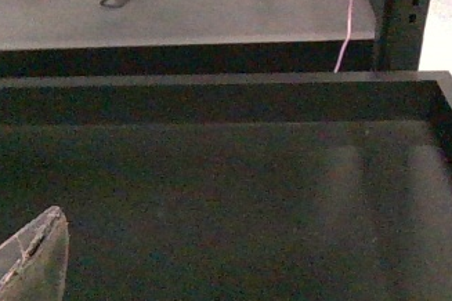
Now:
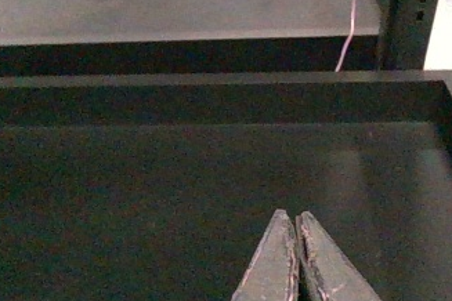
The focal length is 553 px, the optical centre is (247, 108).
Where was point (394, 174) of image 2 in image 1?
[389, 168]
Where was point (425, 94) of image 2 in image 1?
[418, 93]
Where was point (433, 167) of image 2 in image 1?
[426, 162]
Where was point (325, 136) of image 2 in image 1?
[323, 133]
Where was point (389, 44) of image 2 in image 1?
[384, 47]
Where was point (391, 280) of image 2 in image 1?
[386, 264]
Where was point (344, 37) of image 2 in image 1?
[342, 41]
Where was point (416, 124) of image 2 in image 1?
[410, 123]
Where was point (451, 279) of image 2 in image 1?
[443, 263]
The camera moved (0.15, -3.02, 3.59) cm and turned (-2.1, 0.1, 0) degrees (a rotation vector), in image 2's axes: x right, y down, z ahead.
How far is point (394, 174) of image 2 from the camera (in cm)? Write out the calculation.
In image 1: (389, 168)
Lens distortion: small
Corrected for the turn = (389, 168) rotated by (2.1, -0.1, 0) degrees = (388, 148)
Parallax in y = 148 - 174 = -26 px
Pixels from centre = 148 - 108 = 40 px
Depth = (focal length * move down - pixels from centre * move ahead) / parallax = (553 * (-3.02) - 40 * 3.59) / (-26) = (-1670.06 - 143.6) / (-26) = -1813.66 / (-26) = 69.8 cm
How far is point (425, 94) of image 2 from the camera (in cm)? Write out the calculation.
In image 1: (418, 93)
Lens distortion: small
Corrected for the turn = (418, 93) rotated by (2.1, -0.1, 0) degrees = (417, 73)
Parallax in y = 73 - 94 = -21 px
Pixels from centre = 73 - 108 = -35 px
Depth = (focal length * move down - pixels from centre * move ahead) / parallax = (553 * (-3.02) - (-35) * 3.59) / (-21) = (-1670.06 - (-125.65)) / (-21) = -1544.41 / (-21) = 73.5 cm
